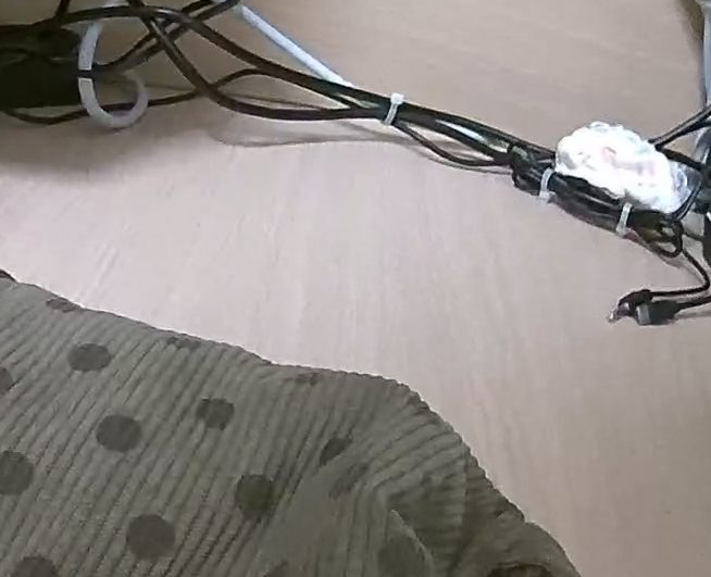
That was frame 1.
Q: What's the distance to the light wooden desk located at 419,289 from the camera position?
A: around 32.0 centimetres
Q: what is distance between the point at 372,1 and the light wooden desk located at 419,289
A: around 22.1 centimetres
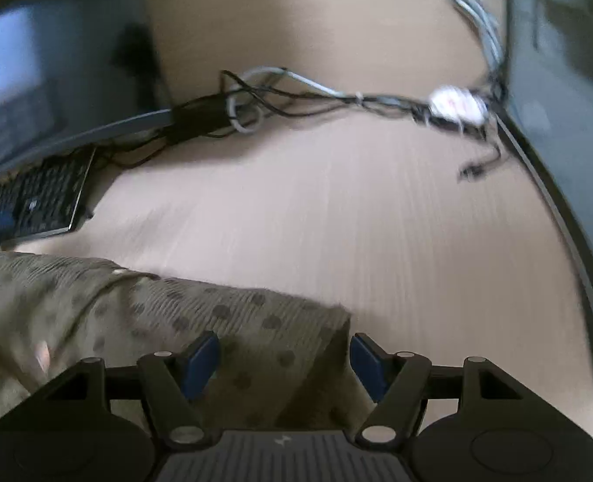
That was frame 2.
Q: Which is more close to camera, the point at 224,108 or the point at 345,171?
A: the point at 345,171
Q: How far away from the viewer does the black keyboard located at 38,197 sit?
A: around 35.3 centimetres
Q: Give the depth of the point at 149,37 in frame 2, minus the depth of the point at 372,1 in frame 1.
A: -23.2 centimetres
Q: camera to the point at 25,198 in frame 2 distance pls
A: around 36.0 centimetres
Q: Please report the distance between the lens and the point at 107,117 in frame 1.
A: around 41.0 centimetres
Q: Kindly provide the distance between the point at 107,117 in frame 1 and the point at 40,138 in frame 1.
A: around 3.6 centimetres
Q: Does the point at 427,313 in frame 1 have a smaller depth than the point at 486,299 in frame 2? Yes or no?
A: no
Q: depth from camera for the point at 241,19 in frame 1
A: around 44.8 centimetres
